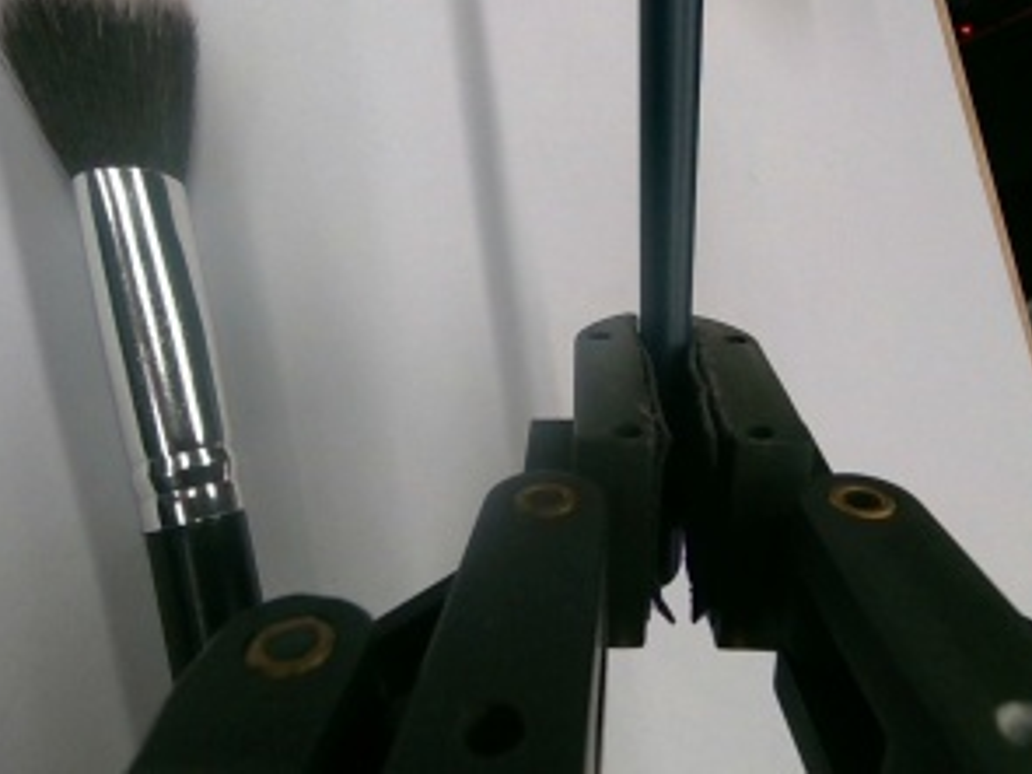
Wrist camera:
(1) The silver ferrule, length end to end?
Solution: Approximately 1.8 inches.
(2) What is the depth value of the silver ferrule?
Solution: Approximately 3.8 inches.
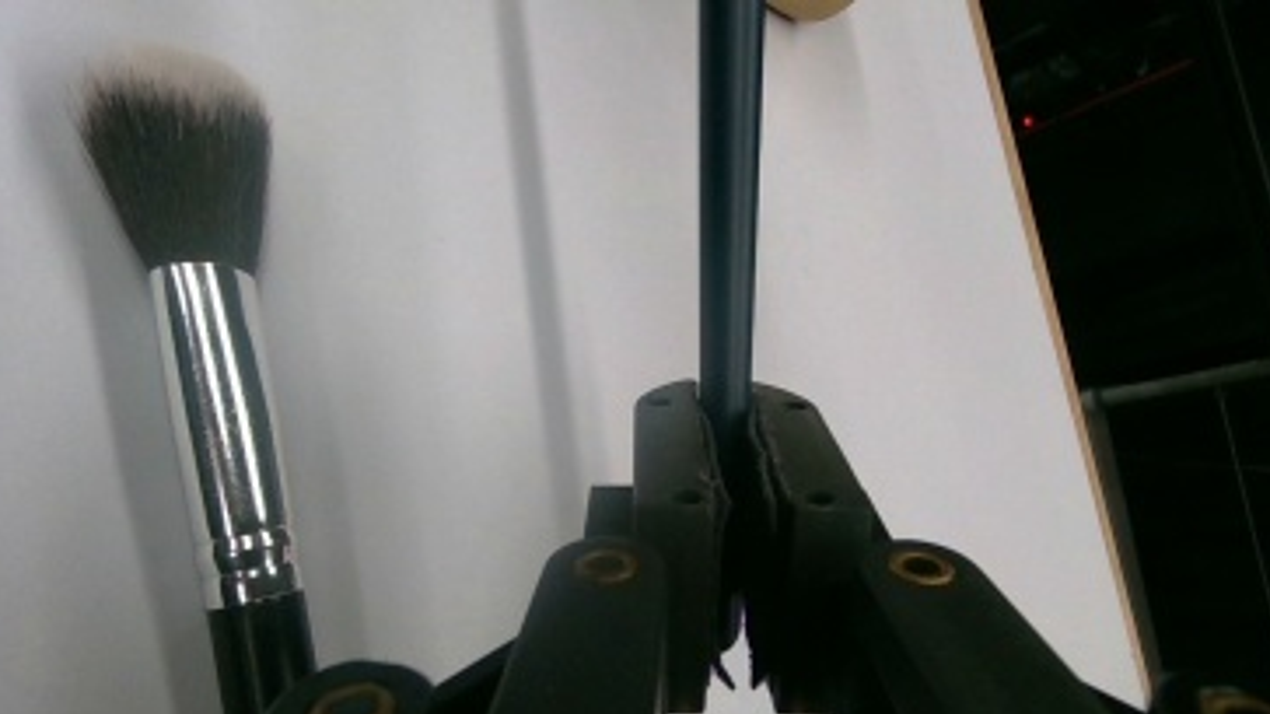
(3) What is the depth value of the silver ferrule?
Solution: Approximately 4.0 inches.
